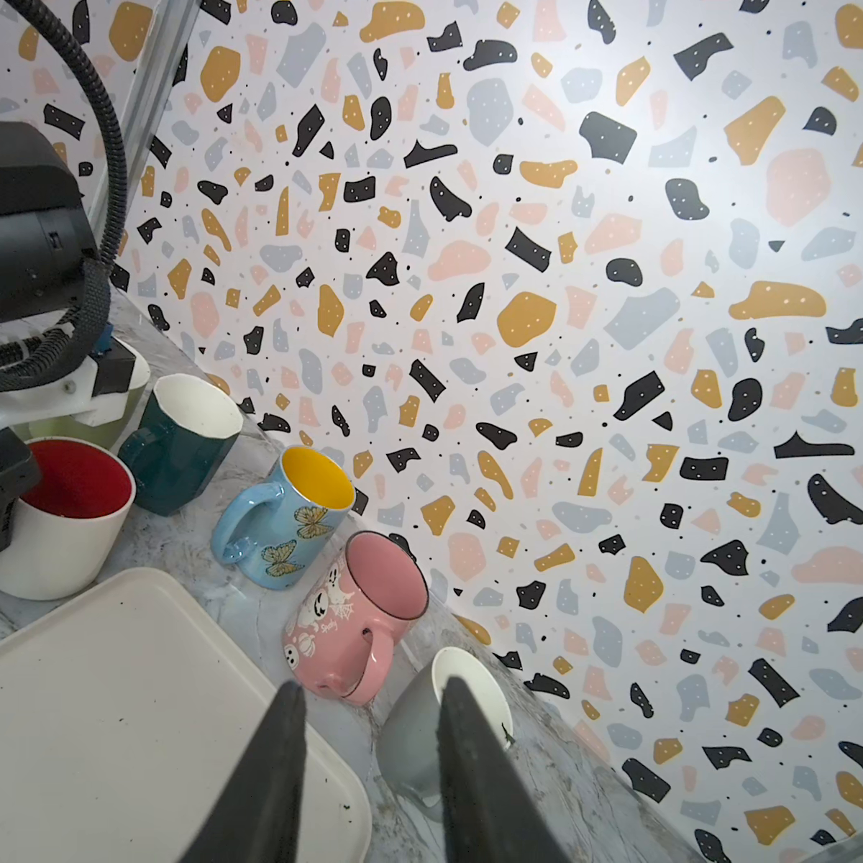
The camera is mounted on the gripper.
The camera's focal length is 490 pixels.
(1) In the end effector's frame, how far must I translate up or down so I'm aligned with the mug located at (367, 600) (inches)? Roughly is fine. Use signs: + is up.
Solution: -8
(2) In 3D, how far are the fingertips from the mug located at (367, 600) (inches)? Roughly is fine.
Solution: 12
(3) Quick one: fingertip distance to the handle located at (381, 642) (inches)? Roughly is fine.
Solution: 11
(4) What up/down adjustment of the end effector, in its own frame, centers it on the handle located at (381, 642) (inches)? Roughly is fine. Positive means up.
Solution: -8
